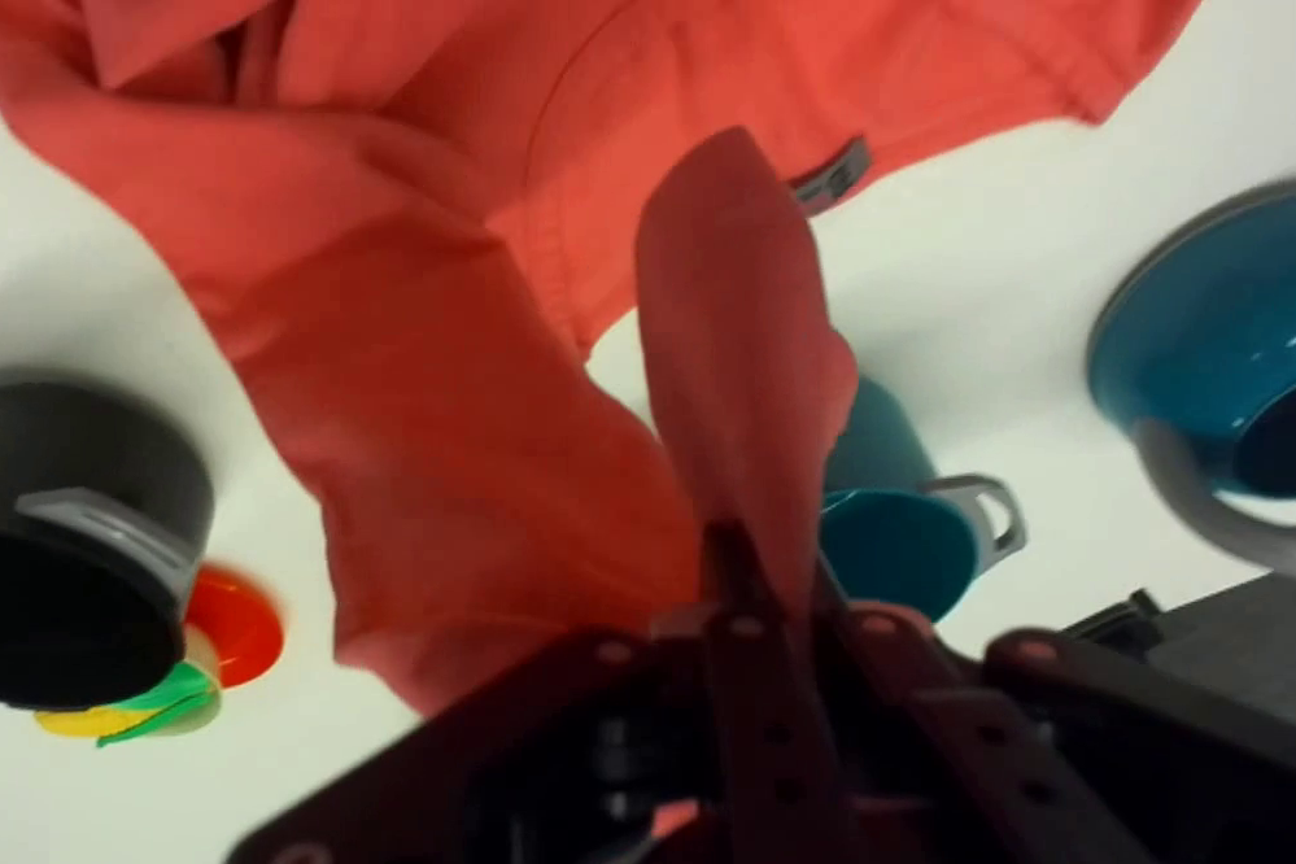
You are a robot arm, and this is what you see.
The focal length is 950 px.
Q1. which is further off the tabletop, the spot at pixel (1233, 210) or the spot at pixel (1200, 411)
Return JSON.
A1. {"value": "spot at pixel (1200, 411)"}

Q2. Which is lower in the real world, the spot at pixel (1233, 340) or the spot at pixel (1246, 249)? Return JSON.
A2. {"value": "spot at pixel (1246, 249)"}

